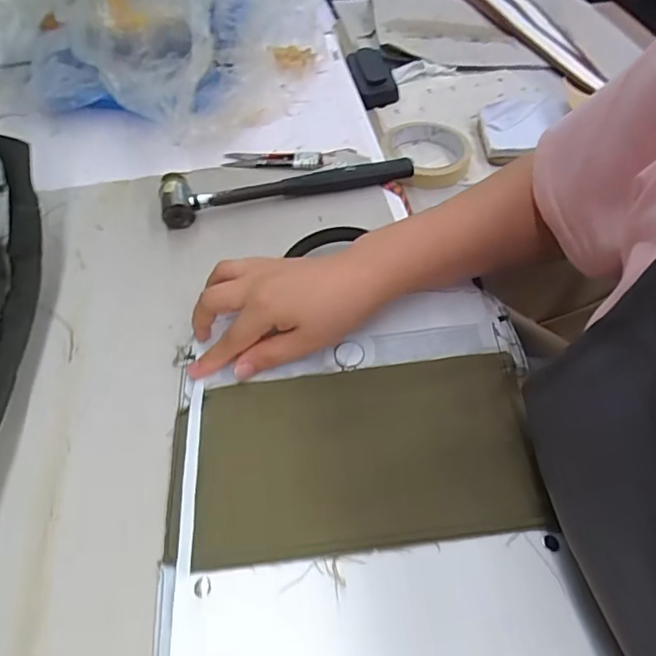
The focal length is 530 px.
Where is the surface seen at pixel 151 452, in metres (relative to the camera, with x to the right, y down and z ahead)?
(-0.120, 0.084, 0.360)

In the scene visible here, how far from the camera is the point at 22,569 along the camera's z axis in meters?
0.311

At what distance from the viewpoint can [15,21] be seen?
0.561m

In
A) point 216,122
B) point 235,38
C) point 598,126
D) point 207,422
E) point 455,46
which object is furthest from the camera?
point 455,46

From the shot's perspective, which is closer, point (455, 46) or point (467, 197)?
point (467, 197)

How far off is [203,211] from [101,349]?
0.160 metres

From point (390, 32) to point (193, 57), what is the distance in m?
0.342

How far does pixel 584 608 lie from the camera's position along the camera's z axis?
0.288 m

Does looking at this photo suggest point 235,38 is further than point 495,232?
Yes

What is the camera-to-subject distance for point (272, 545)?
314 mm

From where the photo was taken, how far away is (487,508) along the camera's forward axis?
315 millimetres

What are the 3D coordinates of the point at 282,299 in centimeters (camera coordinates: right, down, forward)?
(-3.1, -1.9, 35.8)

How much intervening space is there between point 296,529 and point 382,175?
34.3 cm

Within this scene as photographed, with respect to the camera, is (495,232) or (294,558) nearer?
(294,558)

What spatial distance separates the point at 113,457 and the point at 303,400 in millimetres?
133

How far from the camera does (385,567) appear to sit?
0.305 metres

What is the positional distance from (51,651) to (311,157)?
17.70 inches

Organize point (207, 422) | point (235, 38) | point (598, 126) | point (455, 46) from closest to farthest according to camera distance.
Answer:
point (598, 126)
point (207, 422)
point (235, 38)
point (455, 46)

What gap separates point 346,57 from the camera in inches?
27.34

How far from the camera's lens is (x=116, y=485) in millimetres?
345

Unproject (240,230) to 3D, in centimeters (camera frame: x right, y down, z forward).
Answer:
(-8.3, -9.4, 50.6)

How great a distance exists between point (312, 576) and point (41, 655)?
0.497 feet

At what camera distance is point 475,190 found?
395 millimetres
